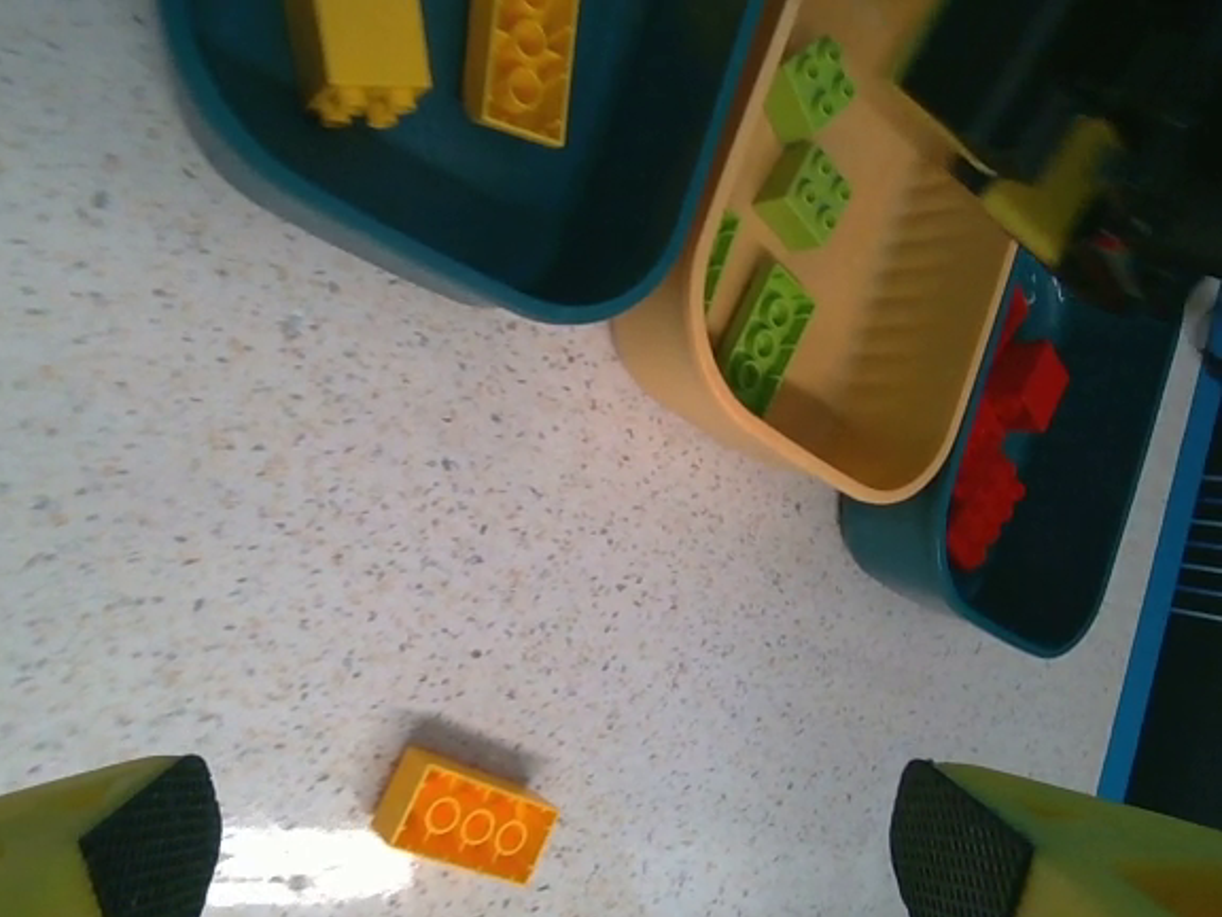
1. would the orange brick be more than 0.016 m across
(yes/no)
Yes.
